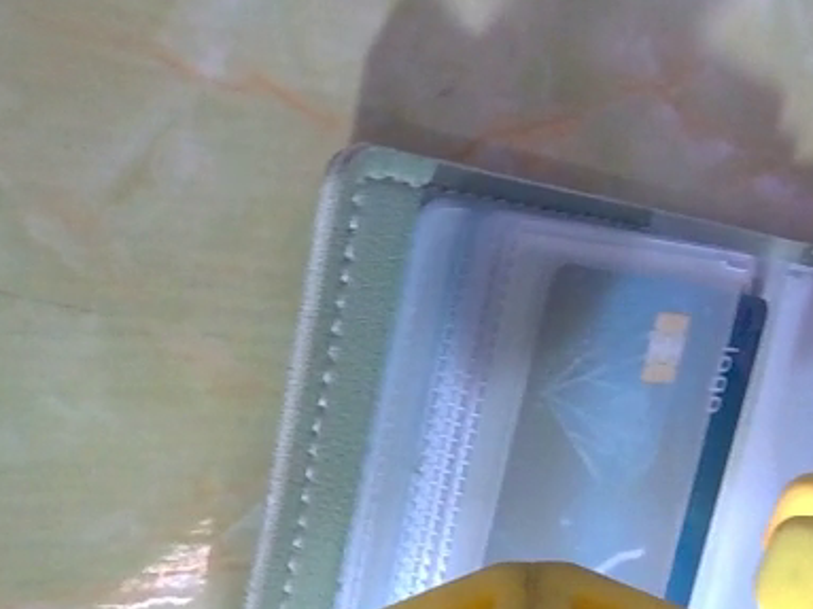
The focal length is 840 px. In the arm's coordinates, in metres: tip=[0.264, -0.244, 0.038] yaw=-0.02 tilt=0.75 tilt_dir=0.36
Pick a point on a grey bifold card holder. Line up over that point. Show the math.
Grey bifold card holder: at (544, 374)
Spot straight below the gripper: (444, 497)
Error right in the picture ≈ 0.015 m
Error up in the picture ≈ 0.014 m
Picture right, in the arm's axes = (cos(yaw), sin(yaw)) = (cos(-0.02), sin(-0.02)) = (1.000, -0.020)
Picture up, in the arm's axes = (-sin(yaw), cos(yaw)) = (0.020, 1.000)
Move = error right * picture right + error up * picture up = 0.015 * (1.000, -0.020) + 0.014 * (0.020, 1.000) = (0.015, 0.014) m
New position = tip + move = (0.264, -0.244) + (0.015, 0.014) = (0.279, -0.230) m
Distance to move = sqrt(0.015^2 + 0.014^2) = 0.021 m
Lined up before moving (within 0.02 m)? 0.021 >= 0.02, so no
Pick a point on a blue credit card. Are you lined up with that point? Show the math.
Blue credit card: at (737, 368)
Spot straight below the gripper: (444, 497)
Error right in the picture ≈ 0.058 m
Error up in the picture ≈ 0.005 m
Picture right, in the arm's axes = (cos(yaw), sin(yaw)) = (cos(-0.02), sin(-0.02)) = (1.000, -0.020)
Picture up, in the arm's axes = (-sin(yaw), cos(yaw)) = (0.020, 1.000)
Move = error right * picture right + error up * picture up = 0.058 * (1.000, -0.020) + 0.005 * (0.020, 1.000) = (0.058, 0.004) m
New position = tip + move = (0.264, -0.244) + (0.058, 0.004) = (0.322, -0.240) m
Distance to move = sqrt(0.058^2 + 0.004^2) = 0.058 m
Lined up (within 0.02 m)? 0.058 >= 0.02, so no
